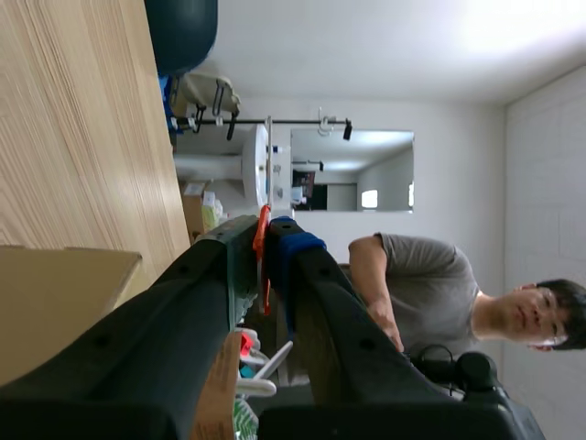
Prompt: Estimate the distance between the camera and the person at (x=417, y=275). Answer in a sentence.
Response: The scene depth at the person at (x=417, y=275) is 0.99 metres.

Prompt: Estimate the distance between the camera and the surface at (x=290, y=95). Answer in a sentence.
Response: The scene depth at the surface at (x=290, y=95) is 2.43 metres.

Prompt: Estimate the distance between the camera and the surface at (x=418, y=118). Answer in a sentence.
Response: The scene depth at the surface at (x=418, y=118) is 2.51 metres.

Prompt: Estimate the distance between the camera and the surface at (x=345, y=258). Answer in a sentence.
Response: The scene depth at the surface at (x=345, y=258) is 2.57 metres.

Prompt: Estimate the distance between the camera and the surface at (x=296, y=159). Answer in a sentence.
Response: The scene depth at the surface at (x=296, y=159) is 2.66 metres.

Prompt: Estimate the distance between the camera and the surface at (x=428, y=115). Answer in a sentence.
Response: The scene depth at the surface at (x=428, y=115) is 2.50 metres.

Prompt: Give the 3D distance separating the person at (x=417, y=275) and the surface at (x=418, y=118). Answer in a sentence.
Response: The person at (x=417, y=275) and the surface at (x=418, y=118) are 1.81 metres apart.

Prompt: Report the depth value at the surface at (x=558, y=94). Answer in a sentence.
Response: In this image, the depth of the surface at (x=558, y=94) is roughly 2.05 metres.

